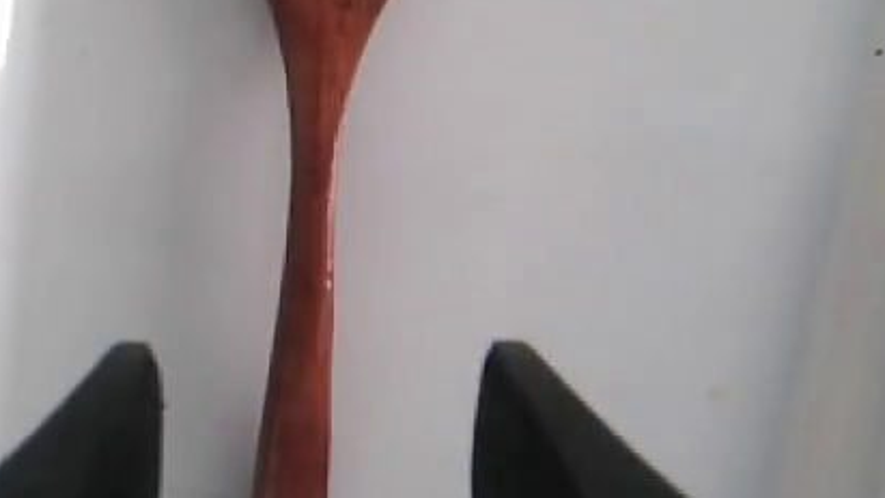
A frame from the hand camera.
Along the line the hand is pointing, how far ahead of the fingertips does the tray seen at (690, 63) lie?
It's 3.7 inches.
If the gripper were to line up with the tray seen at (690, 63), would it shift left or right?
Right!
